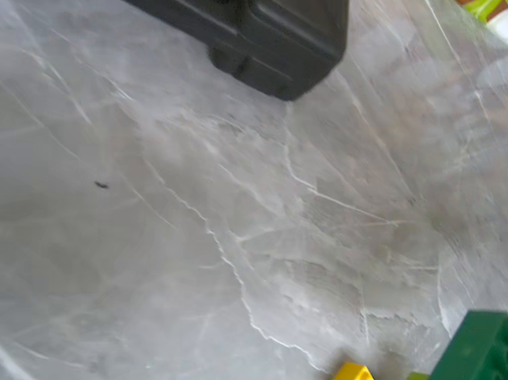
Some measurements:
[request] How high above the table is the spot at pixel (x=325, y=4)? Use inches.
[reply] It's 2.6 inches up.
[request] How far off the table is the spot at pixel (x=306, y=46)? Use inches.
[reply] It's 2.3 inches up.
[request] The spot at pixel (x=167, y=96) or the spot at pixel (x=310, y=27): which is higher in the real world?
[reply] It's the spot at pixel (x=310, y=27).
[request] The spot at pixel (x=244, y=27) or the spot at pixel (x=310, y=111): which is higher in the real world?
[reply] It's the spot at pixel (x=244, y=27).
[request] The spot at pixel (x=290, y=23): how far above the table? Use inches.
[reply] It's 2.5 inches up.
